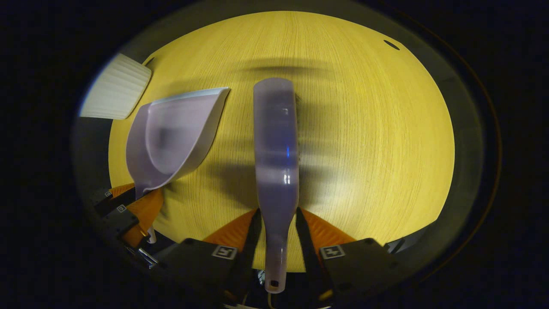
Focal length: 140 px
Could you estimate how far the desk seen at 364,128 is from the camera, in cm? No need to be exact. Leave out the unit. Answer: 12
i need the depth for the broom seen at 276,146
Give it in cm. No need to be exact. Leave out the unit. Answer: 10
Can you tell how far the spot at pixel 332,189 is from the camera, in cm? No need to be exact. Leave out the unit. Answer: 13
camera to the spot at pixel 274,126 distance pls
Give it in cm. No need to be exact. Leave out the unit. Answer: 10
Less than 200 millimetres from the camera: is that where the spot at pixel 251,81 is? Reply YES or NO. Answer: YES
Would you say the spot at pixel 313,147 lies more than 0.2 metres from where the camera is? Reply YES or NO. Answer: NO
